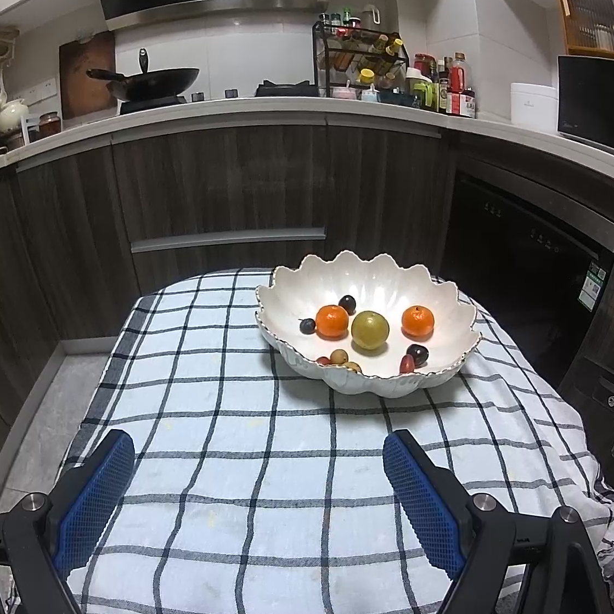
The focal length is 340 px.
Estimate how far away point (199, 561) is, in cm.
21.8
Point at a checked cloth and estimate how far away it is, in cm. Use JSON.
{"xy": [260, 547], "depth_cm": 22.8}
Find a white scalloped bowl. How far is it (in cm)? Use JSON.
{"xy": [382, 287], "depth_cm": 48.6}
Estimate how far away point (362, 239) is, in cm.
96.2
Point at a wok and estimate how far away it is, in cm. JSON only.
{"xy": [169, 82], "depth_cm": 81.2}
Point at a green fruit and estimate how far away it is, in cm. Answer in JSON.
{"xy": [370, 330], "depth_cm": 38.3}
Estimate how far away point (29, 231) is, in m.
0.864
